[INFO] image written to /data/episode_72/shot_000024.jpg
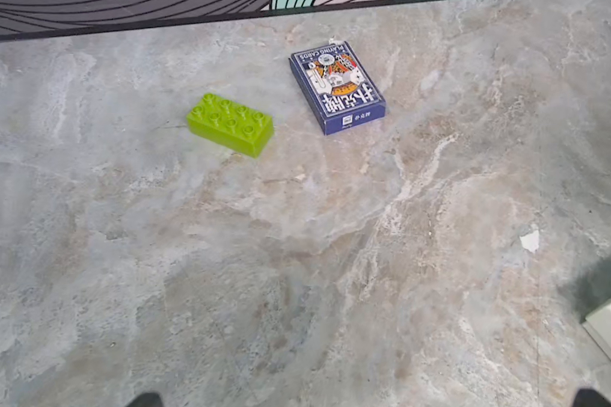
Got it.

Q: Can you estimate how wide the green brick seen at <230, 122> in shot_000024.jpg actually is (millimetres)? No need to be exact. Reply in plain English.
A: Maybe 36 millimetres.
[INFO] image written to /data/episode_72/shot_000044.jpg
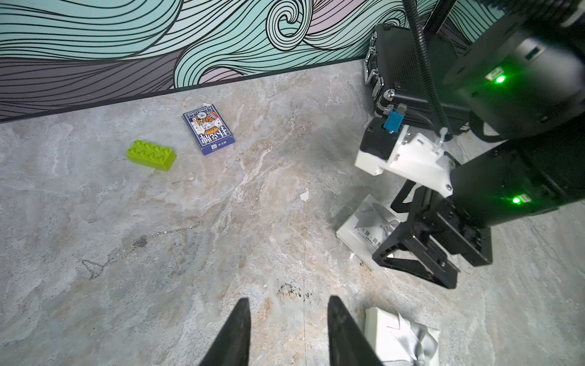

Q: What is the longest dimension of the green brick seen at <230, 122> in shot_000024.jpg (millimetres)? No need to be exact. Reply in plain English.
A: Estimated 68 millimetres.
